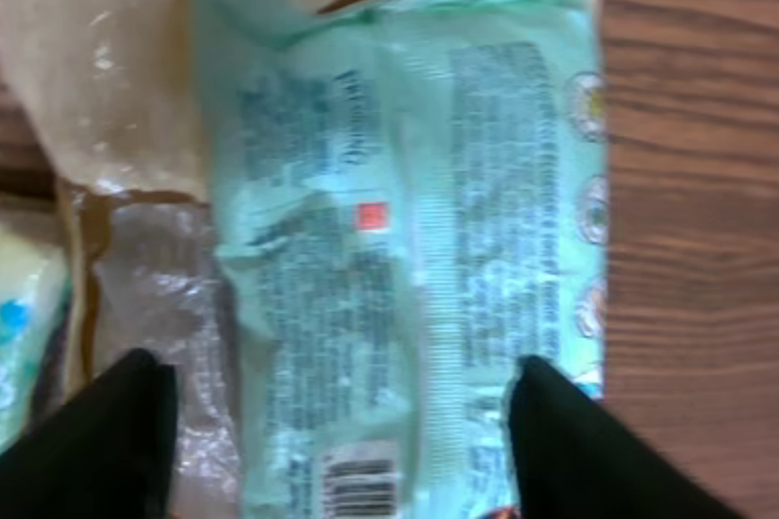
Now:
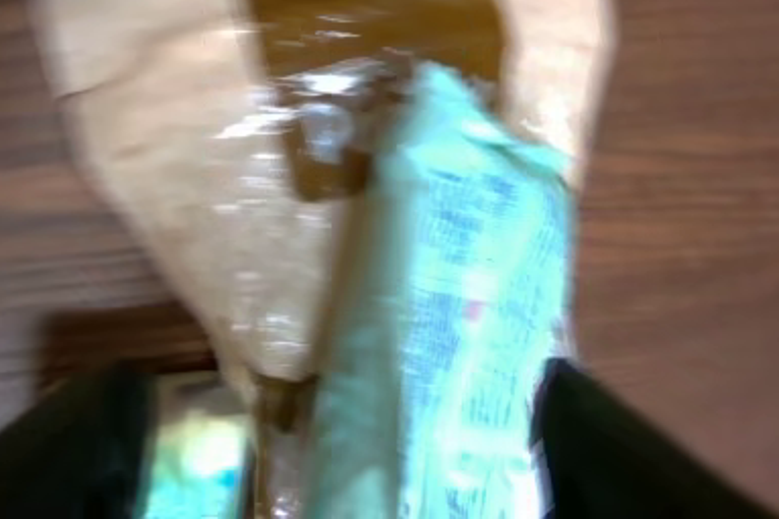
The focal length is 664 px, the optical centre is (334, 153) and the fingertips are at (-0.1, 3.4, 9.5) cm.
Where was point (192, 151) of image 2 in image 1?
out of view
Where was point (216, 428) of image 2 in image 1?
[17, 251]
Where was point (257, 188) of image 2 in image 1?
out of view
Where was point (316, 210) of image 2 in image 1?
out of view
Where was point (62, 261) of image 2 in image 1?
out of view
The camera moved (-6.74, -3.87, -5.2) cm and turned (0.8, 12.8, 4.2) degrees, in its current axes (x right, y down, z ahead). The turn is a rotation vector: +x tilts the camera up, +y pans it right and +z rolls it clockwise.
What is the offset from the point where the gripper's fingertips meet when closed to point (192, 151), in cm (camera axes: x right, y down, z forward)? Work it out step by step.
In image 1: out of view, so can't triangulate
Estimated depth ≈ 15.3 cm
Right of the camera = (x - centre x) * depth / focal length = (192 - 334) * 15.3 / 664 = -3.3 cm
Down from the camera = (y - centre y) * depth / focal length = (151 - 153) * 15.3 / 664 = 0.0 cm
From the fingertips = (right, down, depth) - fingertips = (-3.3, 0.0, 15.3) - (-0.1, 3.4, 9.5) = (-3.2, -3.4, 5.8) cm
Between the fingers? no
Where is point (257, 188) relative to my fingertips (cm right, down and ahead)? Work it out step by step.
In image 1: out of view, so can't triangulate
Estimated depth ≈ 15.5 cm
Right of the camera = (x - centre x) * depth / focal length = (257 - 334) * 15.5 / 664 = -1.8 cm
Down from the camera = (y - centre y) * depth / focal length = (188 - 153) * 15.5 / 664 = 0.8 cm
From the fingertips = (right, down, depth) - fingertips = (-1.8, 0.8, 15.5) - (-0.1, 3.4, 9.5) = (-1.7, -2.6, 6.0) cm
Between the fingers? no
